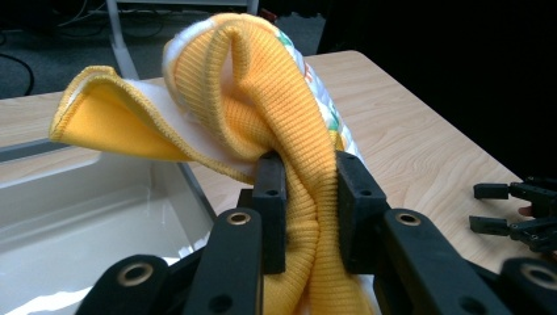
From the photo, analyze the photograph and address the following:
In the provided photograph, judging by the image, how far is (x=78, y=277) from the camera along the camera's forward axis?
0.237 meters

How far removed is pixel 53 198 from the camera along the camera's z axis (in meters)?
0.251

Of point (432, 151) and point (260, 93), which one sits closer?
point (260, 93)

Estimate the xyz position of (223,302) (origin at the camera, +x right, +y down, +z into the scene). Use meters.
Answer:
(-0.009, 0.025, 0.049)

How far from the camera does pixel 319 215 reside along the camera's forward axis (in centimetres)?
9.2

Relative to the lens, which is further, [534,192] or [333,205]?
[534,192]

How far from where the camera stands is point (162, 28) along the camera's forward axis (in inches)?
67.93

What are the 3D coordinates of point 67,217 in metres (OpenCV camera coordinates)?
(-0.196, 0.055, 0.263)

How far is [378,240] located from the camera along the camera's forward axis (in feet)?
0.249

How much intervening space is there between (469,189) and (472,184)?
17 mm

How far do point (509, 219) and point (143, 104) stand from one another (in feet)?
1.633

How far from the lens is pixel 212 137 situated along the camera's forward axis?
110 mm

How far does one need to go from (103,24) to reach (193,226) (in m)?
1.833

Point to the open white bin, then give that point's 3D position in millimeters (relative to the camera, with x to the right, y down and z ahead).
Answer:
[84,217], at (-185, 57, 269)

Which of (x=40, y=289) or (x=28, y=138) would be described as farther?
(x=28, y=138)

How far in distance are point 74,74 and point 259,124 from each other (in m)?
1.573

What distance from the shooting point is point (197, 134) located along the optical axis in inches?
4.35

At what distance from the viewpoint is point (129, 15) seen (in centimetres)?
173.6
